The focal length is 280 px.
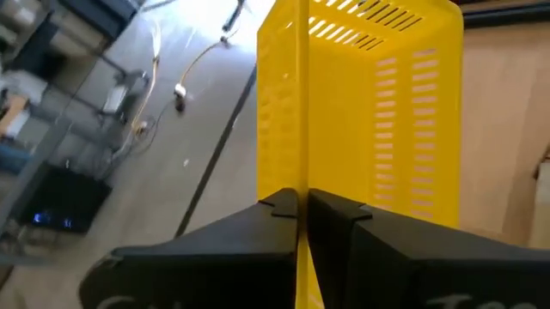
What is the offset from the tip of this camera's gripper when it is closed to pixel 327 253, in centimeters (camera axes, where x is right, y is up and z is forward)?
(0.3, -0.7, -3.6)

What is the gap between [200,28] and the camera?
108.51 inches

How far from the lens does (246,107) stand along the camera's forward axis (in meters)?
1.891

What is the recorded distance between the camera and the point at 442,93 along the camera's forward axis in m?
0.162

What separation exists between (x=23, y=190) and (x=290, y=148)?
2.679 m

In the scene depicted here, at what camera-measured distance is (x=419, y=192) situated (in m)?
0.175

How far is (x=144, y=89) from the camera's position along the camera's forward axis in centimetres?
280.0

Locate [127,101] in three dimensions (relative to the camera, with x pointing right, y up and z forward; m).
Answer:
(-1.552, 0.575, 2.870)

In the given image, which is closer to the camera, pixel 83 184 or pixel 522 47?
pixel 522 47

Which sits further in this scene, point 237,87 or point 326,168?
point 237,87

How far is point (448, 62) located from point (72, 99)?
344.6cm

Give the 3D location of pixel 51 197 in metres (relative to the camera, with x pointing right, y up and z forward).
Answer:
(-1.654, -0.300, 2.012)

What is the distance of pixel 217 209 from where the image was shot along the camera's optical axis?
1.617m

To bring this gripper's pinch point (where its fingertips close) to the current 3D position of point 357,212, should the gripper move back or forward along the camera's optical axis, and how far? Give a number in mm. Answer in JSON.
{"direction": "back", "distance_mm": 39}

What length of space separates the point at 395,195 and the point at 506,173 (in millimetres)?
237

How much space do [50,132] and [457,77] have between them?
278.3cm

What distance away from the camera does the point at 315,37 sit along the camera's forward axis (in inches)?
6.86

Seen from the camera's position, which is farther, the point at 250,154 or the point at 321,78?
the point at 250,154

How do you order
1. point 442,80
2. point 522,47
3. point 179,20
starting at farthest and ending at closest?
point 179,20, point 522,47, point 442,80

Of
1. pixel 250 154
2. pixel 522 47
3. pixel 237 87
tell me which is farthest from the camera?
pixel 237 87

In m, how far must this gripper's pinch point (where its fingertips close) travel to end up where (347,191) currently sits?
0.091

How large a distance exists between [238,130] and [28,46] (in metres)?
1.928

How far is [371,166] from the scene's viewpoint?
19.9 centimetres

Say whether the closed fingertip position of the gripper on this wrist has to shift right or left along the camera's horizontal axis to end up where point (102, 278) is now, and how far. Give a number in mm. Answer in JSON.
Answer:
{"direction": "left", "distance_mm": 32}

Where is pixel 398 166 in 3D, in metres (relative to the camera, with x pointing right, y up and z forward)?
(0.081, -0.006, 0.186)

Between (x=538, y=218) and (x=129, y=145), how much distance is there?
8.876 ft

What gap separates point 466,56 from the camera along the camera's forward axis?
413 mm
